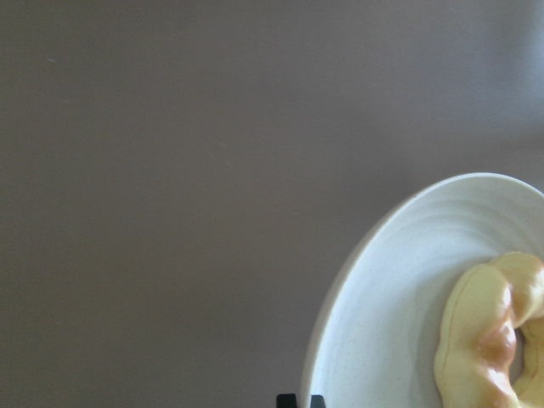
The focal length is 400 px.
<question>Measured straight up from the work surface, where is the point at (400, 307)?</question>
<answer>roughly 8.0 cm</answer>
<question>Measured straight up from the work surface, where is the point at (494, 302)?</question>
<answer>roughly 8.7 cm</answer>
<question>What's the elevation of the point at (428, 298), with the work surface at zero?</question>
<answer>roughly 7.6 cm</answer>
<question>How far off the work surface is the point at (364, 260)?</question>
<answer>roughly 8.7 cm</answer>
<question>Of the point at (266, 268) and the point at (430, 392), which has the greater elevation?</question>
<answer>the point at (430, 392)</answer>
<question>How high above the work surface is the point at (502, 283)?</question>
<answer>roughly 8.6 cm</answer>
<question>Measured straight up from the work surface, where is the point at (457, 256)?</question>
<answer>roughly 7.4 cm</answer>
